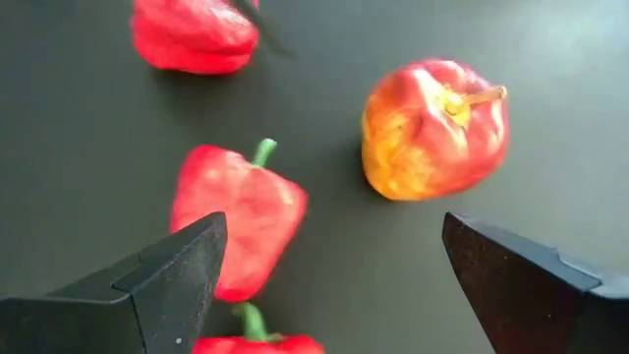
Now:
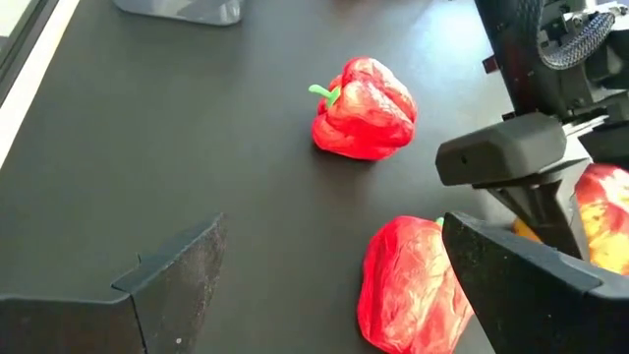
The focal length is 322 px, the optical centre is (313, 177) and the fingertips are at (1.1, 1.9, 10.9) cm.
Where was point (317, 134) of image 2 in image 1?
[141, 49]
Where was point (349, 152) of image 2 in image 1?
[188, 68]
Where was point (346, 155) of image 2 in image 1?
[188, 72]
